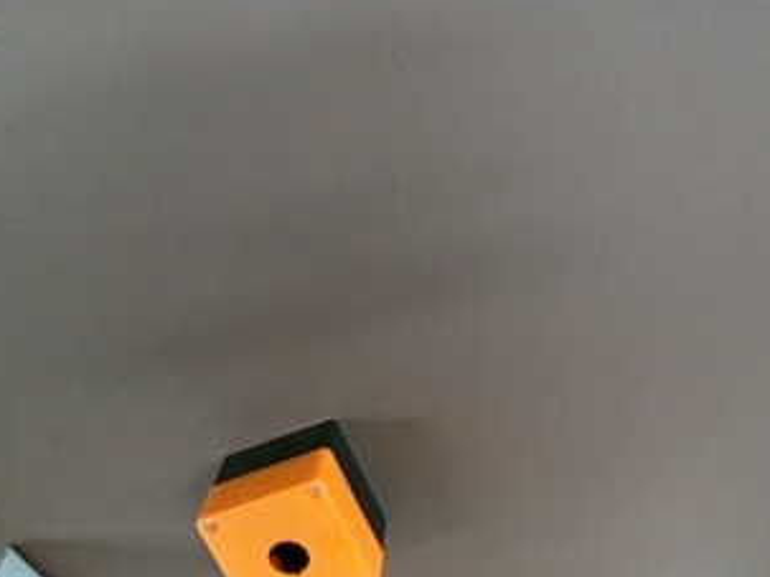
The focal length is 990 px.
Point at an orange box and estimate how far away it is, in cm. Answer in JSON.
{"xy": [290, 522], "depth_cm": 50.6}
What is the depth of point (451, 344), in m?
0.54
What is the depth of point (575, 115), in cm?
49.9
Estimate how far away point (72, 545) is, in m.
0.58
